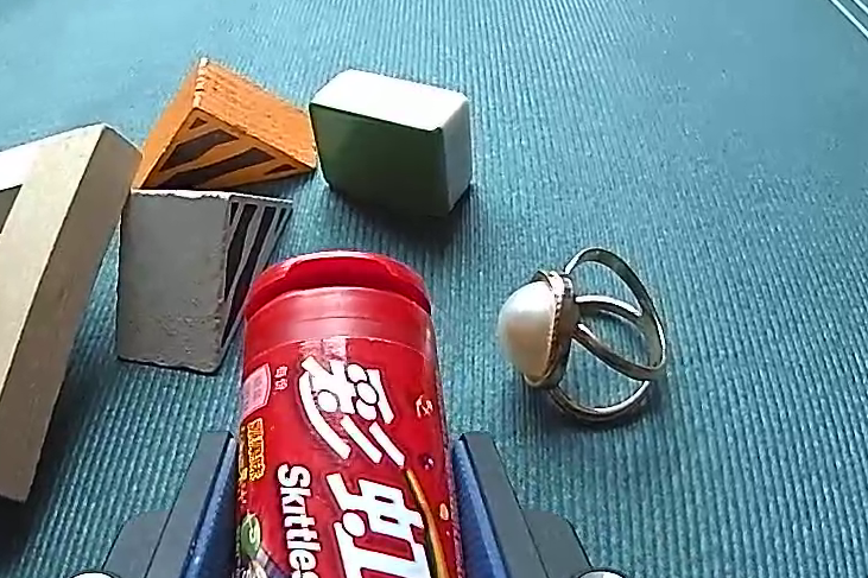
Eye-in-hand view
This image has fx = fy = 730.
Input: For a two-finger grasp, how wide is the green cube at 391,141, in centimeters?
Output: about 4.4 cm
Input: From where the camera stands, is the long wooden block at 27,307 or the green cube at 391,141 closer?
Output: the long wooden block
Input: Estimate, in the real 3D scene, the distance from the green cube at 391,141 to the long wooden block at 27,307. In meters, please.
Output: about 0.098 m
